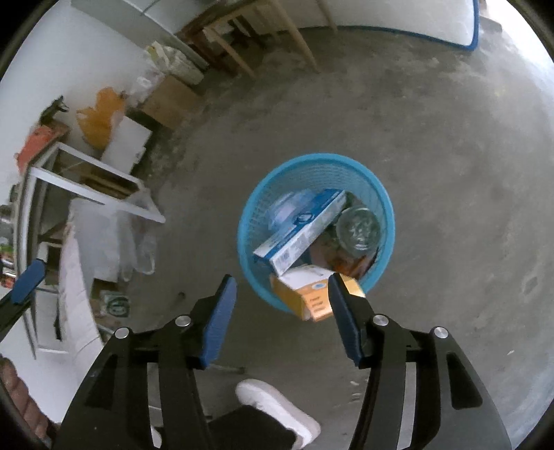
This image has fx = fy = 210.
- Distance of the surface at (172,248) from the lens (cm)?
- Around 84.1 centimetres
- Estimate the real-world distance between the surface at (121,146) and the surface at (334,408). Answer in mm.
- Around 1784 millimetres
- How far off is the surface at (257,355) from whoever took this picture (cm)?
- Around 56.9 centimetres
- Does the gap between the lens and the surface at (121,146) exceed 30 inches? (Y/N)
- Y
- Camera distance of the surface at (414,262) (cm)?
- Around 44.4 centimetres
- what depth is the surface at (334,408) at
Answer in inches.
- Around 16.7 inches
